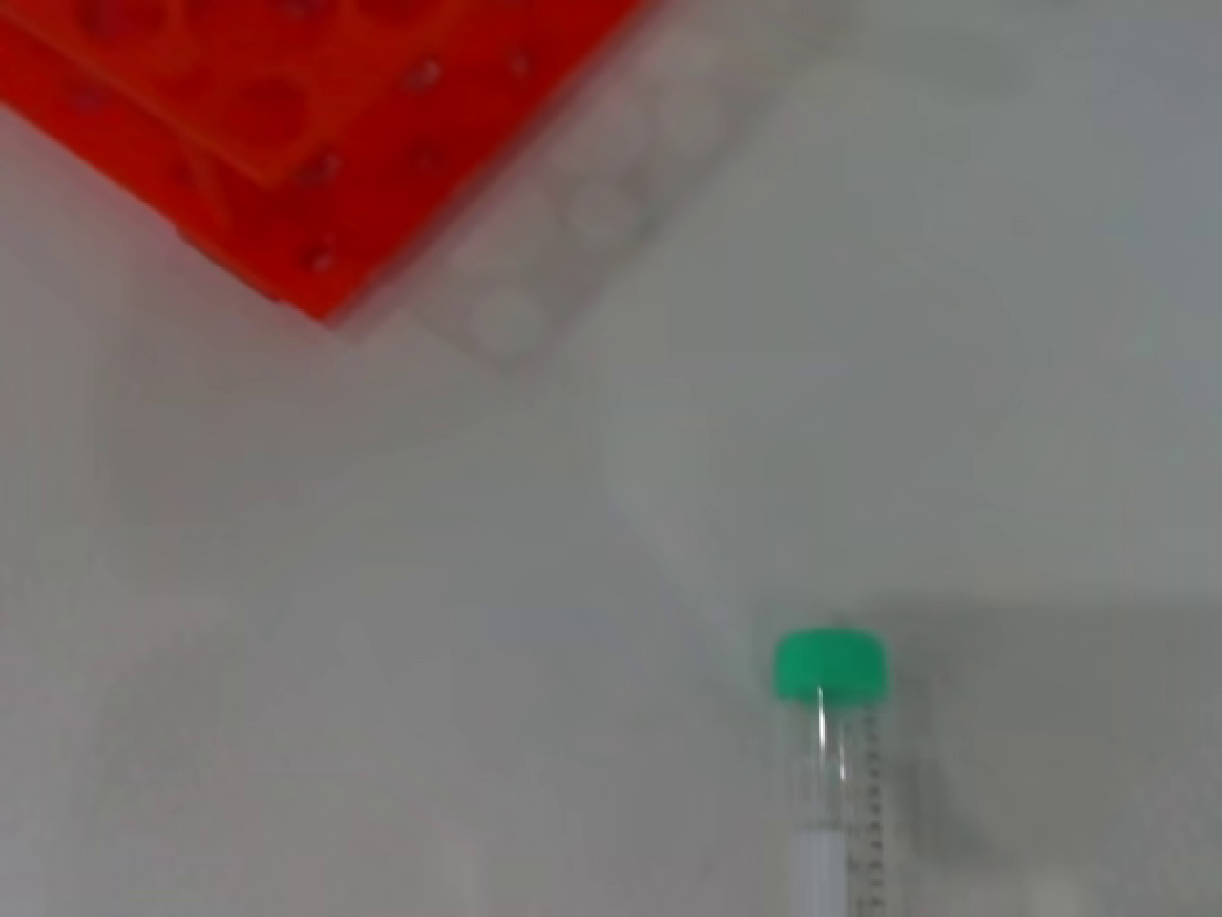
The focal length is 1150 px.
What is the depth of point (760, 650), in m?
0.272
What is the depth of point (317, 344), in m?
0.298
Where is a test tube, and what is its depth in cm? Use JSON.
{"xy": [837, 849], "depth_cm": 24.9}
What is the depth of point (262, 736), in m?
0.262
